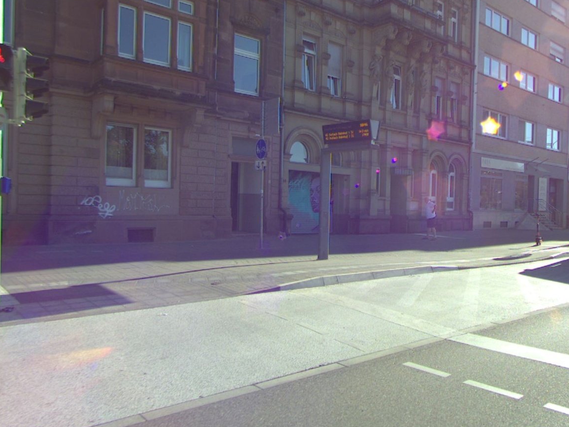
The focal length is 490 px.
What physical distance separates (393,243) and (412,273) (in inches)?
283

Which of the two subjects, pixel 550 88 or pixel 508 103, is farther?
pixel 550 88

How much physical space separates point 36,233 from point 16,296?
7.27 meters

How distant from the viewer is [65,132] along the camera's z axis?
14.0 meters

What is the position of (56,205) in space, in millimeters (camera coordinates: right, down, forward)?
(-6279, -223, 13981)

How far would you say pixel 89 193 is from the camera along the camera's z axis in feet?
47.5

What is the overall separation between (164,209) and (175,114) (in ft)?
9.71

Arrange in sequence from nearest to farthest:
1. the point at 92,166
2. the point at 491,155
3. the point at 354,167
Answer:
the point at 92,166, the point at 354,167, the point at 491,155

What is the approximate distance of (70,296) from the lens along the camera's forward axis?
288 inches

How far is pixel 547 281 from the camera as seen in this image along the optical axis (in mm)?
10054

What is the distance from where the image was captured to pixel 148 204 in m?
15.6

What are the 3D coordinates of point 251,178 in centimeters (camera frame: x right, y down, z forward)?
(-128, -134, 1956)

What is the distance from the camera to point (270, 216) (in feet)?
61.2

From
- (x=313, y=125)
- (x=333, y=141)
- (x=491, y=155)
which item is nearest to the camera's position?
(x=333, y=141)

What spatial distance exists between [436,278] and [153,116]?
10055 mm

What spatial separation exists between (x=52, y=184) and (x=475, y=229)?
21.3 meters

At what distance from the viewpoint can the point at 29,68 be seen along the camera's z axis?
6338mm

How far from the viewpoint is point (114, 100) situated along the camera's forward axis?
14726mm

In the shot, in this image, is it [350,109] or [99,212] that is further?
[350,109]

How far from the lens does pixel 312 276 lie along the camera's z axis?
348 inches

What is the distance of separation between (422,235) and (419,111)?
624 cm

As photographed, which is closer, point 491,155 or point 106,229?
point 106,229

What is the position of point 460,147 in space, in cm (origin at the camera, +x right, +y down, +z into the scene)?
(973, -349, 2656)
